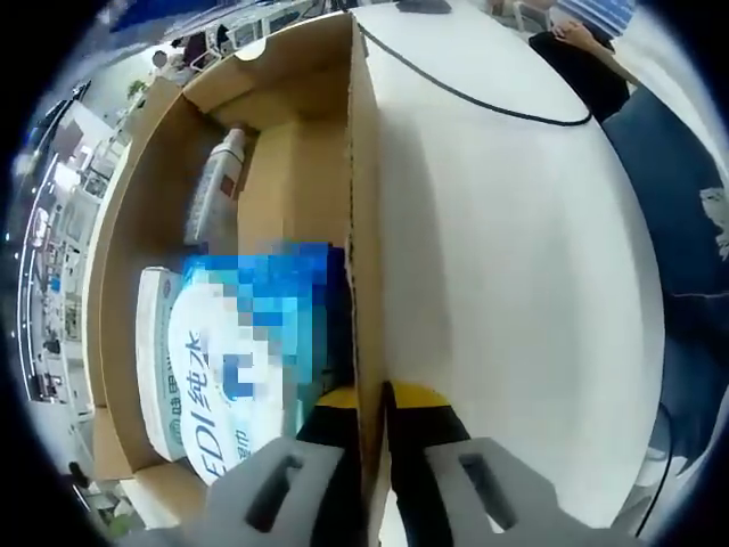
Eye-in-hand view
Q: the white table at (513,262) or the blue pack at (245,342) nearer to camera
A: the blue pack
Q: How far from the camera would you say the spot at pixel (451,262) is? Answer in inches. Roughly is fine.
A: 5 inches
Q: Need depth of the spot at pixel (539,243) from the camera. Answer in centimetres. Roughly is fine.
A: 13 centimetres
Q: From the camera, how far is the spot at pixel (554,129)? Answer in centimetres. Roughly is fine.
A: 14 centimetres
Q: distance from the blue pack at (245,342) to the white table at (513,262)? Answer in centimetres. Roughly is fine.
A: 14 centimetres
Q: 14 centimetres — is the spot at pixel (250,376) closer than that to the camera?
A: yep
